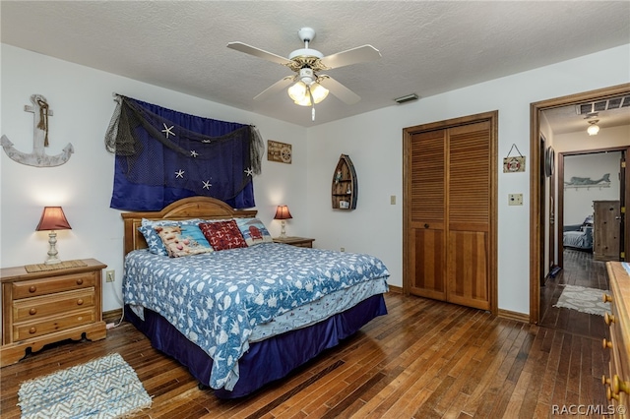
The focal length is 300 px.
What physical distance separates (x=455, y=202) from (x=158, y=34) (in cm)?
349

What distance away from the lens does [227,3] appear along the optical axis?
202 centimetres

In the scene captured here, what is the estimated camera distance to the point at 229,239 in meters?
3.38

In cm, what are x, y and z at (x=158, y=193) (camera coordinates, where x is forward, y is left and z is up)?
(344, 181, 19)

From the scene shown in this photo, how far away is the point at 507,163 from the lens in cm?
323

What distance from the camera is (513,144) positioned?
3193mm

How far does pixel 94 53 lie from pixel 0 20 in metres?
0.60

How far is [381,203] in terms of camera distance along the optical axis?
432cm

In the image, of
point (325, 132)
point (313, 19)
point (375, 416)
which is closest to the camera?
point (375, 416)

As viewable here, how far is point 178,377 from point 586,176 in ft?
33.4

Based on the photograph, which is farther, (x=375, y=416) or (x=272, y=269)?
(x=272, y=269)

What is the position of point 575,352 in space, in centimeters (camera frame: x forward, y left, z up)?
(243, -213, -117)

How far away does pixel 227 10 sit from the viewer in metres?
2.09

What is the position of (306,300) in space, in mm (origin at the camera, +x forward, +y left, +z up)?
(2111, 60, -648)

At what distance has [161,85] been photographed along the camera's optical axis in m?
3.46

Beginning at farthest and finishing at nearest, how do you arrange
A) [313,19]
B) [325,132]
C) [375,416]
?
[325,132] > [313,19] > [375,416]

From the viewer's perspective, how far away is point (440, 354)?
2.43 metres

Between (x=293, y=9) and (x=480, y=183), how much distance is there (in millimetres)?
2701

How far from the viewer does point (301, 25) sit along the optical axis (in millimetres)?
2238

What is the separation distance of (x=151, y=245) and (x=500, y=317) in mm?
3759

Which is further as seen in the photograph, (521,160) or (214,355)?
(521,160)

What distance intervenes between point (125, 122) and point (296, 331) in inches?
110

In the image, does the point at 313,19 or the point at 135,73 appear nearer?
the point at 313,19
